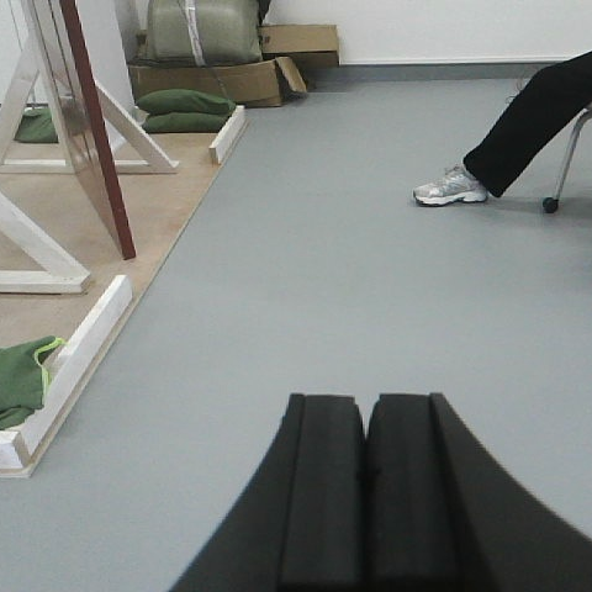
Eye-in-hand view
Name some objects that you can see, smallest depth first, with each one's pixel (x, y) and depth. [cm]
brown framed panel: [58, 31], 177.8 cm
white sneaker: [458, 185], 233.0 cm
green sandbag: [36, 126], 304.1 cm
green sandbag: [176, 100], 305.9 cm
green sandbag: [173, 122], 308.3 cm
brown cardboard box: [269, 82], 346.3 cm
brown cardboard box: [308, 46], 360.7 cm

